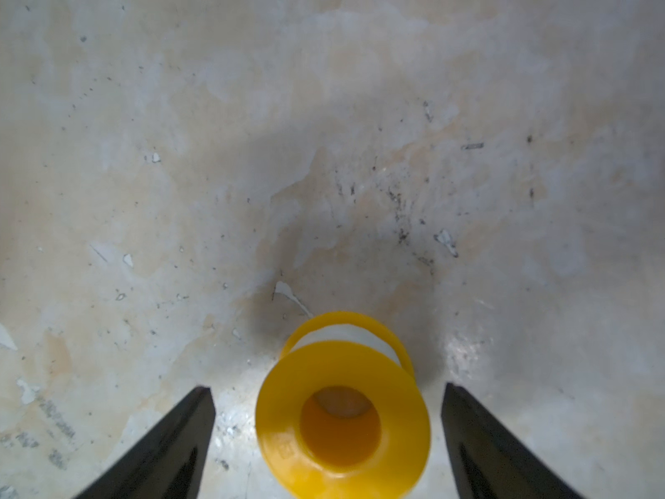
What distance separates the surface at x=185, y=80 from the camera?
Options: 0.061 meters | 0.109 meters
0.109 meters
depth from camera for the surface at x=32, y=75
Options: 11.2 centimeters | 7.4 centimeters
11.2 centimeters
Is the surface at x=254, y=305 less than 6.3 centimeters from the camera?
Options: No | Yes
No
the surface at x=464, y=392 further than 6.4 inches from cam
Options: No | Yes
No
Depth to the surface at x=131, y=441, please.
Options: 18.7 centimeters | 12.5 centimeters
12.5 centimeters
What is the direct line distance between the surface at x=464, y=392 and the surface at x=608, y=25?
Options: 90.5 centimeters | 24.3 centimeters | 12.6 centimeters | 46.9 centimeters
12.6 centimeters
